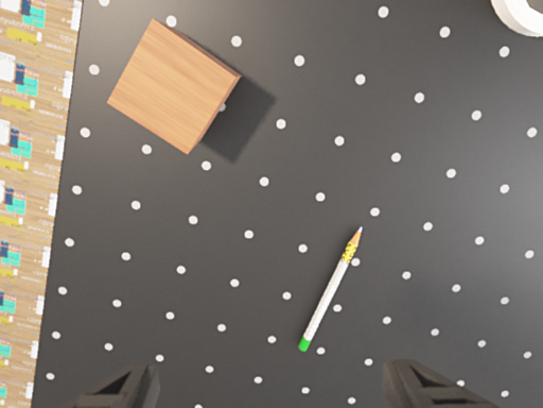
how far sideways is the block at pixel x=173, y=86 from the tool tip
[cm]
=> 6.1 cm to the left.
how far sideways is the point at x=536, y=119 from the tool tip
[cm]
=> 22.3 cm to the right.
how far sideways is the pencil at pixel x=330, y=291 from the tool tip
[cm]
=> 5.8 cm to the right.
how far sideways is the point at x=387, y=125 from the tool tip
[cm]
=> 10.0 cm to the right.
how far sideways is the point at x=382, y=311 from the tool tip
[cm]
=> 11.1 cm to the right.
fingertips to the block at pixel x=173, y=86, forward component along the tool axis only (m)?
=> 0.203 m.
